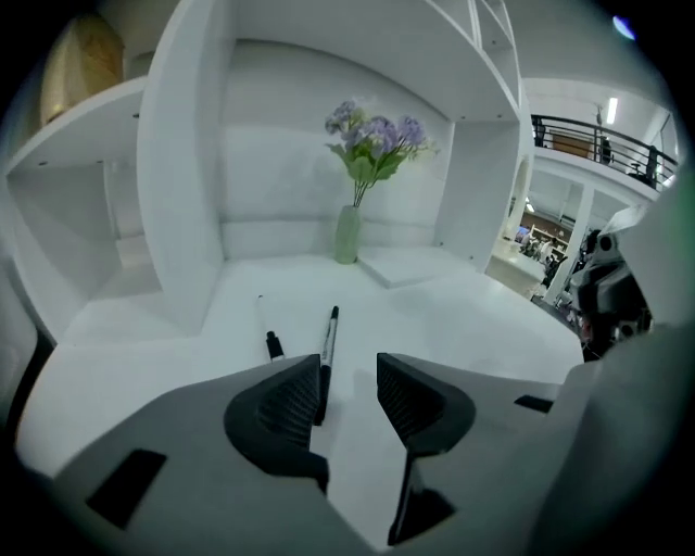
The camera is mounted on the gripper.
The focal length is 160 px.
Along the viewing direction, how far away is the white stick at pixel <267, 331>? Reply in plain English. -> 0.179 m from the camera.
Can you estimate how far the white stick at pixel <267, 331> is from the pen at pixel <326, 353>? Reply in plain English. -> approx 0.075 m
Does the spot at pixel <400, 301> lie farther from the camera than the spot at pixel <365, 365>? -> yes
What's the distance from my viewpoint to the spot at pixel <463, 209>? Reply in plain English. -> The depth is 0.498 m.
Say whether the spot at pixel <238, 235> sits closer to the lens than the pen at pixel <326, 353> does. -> no
